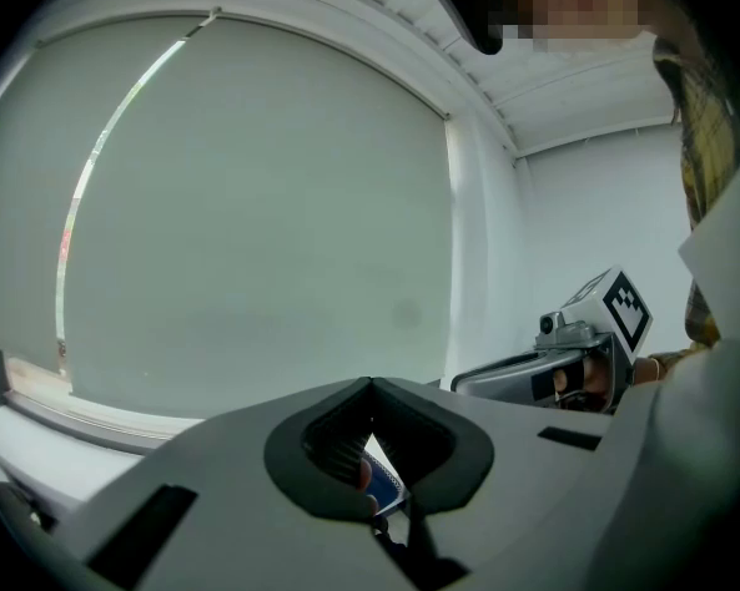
Question: If you measured from the camera, would point 407,190 or point 330,129 be closer?
Answer: Point 330,129.

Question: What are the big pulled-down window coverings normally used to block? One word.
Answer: Sunlight

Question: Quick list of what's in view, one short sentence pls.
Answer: There are window blinds, black gripper fingers, a second grey handheld device with a patterned cube, a person in a plaid shirt, and white walls and ceiling.

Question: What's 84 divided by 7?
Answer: 84 divided by 7 is 12.

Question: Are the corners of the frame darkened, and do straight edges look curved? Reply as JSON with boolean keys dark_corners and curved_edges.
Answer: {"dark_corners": true, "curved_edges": true}

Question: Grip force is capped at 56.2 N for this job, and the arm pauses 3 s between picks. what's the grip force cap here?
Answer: The grip force is capped at 56.2 N.

